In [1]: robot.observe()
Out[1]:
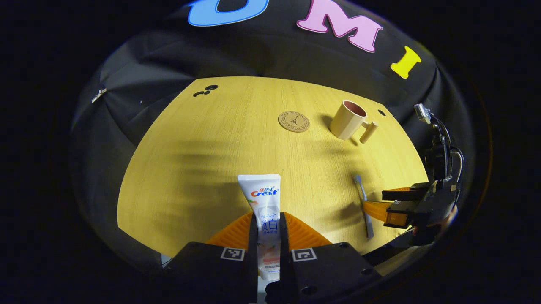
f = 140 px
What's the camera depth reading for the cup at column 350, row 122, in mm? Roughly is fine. 301 millimeters
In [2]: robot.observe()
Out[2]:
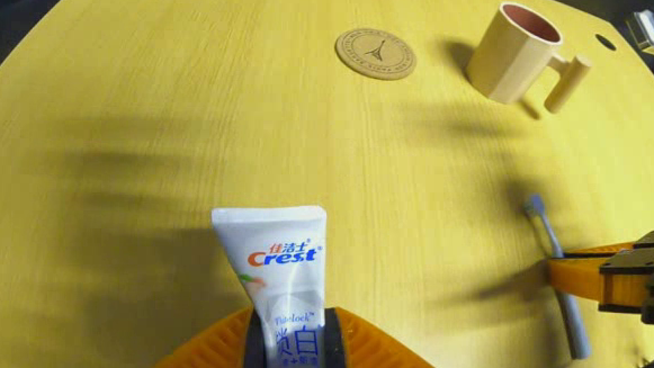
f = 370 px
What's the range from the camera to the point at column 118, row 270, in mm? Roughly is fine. 223 millimeters
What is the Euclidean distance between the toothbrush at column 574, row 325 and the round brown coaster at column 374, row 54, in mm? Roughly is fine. 371 millimeters
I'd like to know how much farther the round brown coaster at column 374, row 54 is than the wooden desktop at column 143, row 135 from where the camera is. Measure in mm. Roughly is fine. 91 millimeters
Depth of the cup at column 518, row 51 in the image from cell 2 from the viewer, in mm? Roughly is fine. 308 millimeters
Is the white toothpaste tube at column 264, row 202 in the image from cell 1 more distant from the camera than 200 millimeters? No
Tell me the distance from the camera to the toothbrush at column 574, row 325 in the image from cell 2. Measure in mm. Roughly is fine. 234 millimeters
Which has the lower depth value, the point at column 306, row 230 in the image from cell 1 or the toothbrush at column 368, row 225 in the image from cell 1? The point at column 306, row 230 in the image from cell 1
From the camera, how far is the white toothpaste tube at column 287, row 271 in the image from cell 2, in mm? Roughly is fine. 117 millimeters
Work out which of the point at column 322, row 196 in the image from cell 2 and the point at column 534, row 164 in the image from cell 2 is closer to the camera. The point at column 322, row 196 in the image from cell 2
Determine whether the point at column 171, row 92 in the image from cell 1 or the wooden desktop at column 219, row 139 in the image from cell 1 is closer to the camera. The wooden desktop at column 219, row 139 in the image from cell 1
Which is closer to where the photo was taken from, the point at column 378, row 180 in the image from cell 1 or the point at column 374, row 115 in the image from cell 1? The point at column 378, row 180 in the image from cell 1
